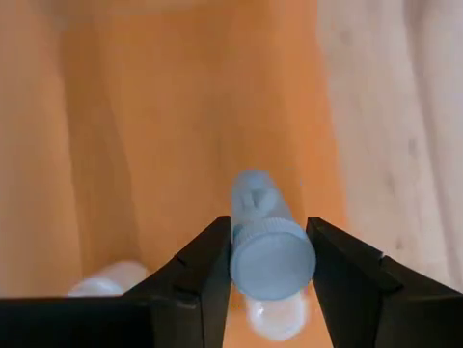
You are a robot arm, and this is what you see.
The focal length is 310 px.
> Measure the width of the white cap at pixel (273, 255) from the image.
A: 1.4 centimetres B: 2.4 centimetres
B: 2.4 centimetres
